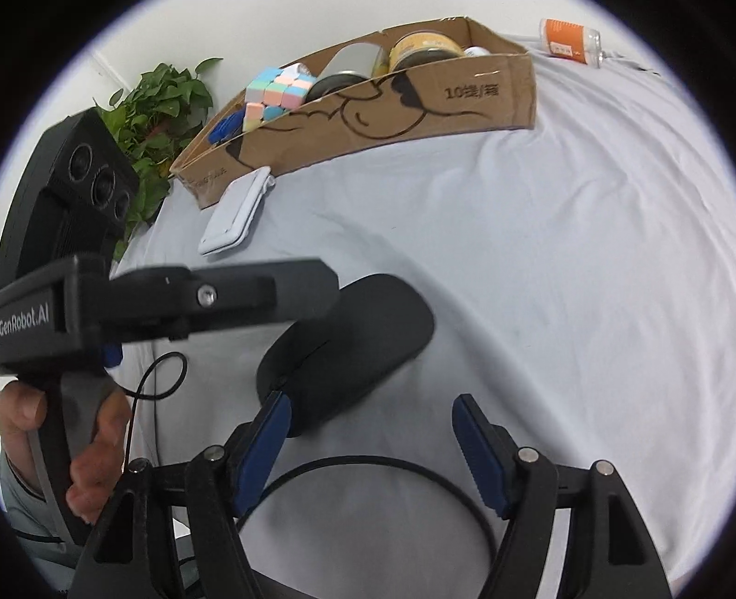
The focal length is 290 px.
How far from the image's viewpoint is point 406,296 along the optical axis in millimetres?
160

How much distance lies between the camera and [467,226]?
0.585ft

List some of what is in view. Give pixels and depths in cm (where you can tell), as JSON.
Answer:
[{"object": "cardboard box", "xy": [414, 114], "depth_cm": 22.3}, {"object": "orange-labelled bottle", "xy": [570, 37]}, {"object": "pastel cube", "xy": [275, 93], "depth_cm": 21.0}, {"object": "leafy plant", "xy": [157, 105]}]

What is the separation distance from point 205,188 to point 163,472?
0.357m

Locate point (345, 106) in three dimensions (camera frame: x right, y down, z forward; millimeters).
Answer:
(-21, -179, 222)

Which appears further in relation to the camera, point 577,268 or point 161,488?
point 577,268

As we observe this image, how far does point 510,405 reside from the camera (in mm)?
118

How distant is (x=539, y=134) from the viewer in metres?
0.198

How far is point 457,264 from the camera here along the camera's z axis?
16.7 centimetres

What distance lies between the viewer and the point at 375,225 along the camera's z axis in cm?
20.6

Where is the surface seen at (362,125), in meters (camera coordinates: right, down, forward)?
(-0.005, -0.168, 0.240)

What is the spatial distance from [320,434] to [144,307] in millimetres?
119

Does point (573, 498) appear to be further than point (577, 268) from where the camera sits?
No

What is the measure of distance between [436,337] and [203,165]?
0.329m

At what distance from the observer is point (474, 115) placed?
0.699 ft

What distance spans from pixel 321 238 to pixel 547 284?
164 mm

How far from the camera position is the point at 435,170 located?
0.707ft

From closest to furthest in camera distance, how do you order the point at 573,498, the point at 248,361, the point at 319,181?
the point at 573,498 → the point at 248,361 → the point at 319,181
